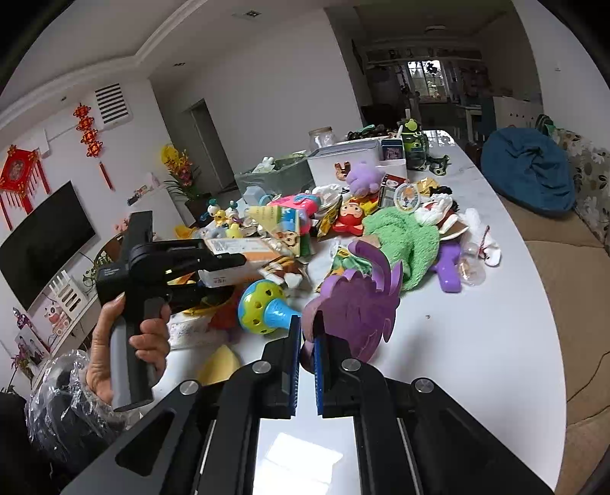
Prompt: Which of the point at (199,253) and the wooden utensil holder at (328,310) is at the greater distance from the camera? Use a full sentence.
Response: I can't find the wooden utensil holder in this picture.

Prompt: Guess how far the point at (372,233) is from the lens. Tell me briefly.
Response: About 31.8 cm from the camera.

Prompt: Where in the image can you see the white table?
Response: (476,342)

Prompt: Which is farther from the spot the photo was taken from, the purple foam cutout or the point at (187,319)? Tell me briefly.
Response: The point at (187,319) is the farther one.

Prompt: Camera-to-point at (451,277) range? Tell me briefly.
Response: Looks like 23.5 cm.

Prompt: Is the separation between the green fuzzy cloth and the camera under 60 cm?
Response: yes

